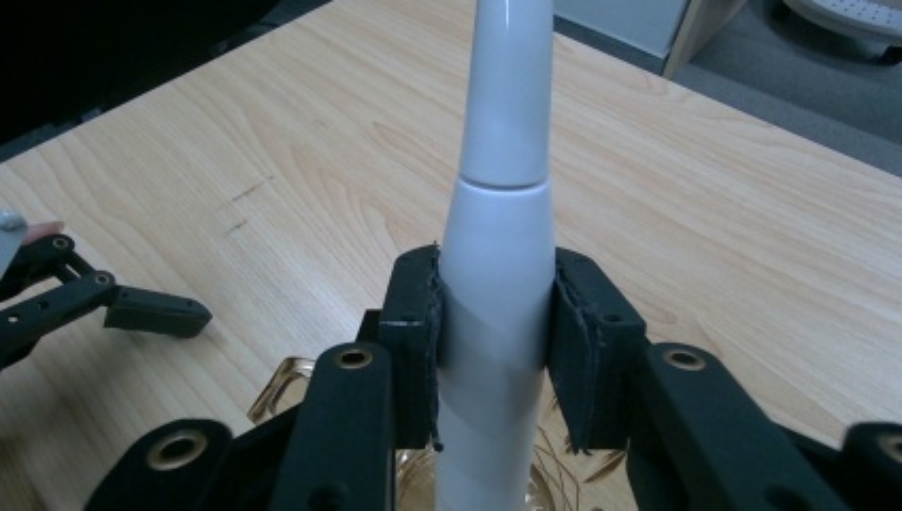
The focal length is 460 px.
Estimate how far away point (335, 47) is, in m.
0.381
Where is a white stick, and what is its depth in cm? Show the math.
Pixel: (496, 265)
Endpoints: (441, 254), (552, 256)
Apparent span = √((552 − 441)² + (256 − 254)²) = 111 px
Actual span ≈ 2.1 cm
Depth = focal length × actual span / apparent span = 460 × 2.1 / 111 = 8.7 cm
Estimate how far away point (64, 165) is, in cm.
30.9
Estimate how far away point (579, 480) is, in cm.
19.3
